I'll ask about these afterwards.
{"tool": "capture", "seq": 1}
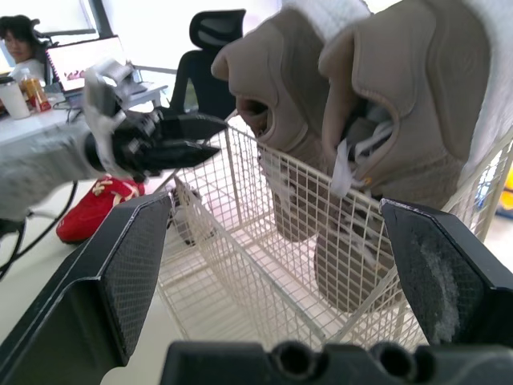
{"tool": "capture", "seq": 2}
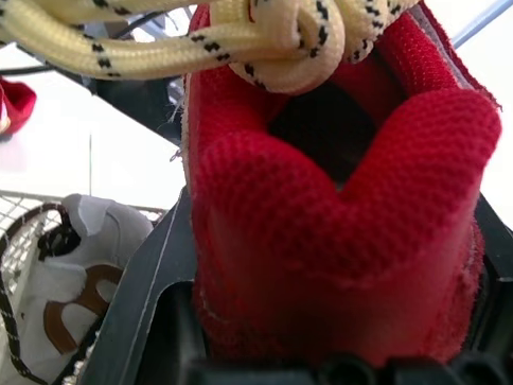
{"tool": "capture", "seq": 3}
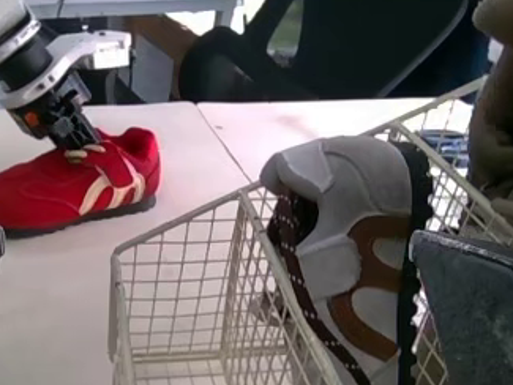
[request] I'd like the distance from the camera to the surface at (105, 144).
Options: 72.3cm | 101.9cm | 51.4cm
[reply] 51.4cm
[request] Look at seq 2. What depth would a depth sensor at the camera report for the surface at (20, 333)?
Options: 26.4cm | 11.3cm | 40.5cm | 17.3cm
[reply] 26.4cm
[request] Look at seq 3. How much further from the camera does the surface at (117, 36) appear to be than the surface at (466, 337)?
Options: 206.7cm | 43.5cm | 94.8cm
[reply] 43.5cm
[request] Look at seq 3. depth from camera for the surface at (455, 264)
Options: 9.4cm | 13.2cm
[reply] 9.4cm
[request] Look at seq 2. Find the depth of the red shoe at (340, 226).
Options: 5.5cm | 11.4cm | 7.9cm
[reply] 5.5cm
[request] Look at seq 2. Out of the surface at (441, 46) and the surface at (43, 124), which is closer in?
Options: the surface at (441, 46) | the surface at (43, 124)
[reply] the surface at (441, 46)
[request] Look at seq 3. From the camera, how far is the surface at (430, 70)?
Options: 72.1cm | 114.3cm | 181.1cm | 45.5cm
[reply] 114.3cm
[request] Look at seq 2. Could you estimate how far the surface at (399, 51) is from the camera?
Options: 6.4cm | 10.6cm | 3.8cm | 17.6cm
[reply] 6.4cm
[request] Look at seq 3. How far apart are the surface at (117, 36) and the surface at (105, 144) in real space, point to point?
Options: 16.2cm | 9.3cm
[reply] 9.3cm
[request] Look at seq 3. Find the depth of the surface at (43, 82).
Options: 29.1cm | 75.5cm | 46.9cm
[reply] 46.9cm
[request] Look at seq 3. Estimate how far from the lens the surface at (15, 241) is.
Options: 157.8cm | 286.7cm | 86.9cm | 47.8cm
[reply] 47.8cm
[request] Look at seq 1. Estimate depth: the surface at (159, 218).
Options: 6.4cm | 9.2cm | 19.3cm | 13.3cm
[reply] 9.2cm
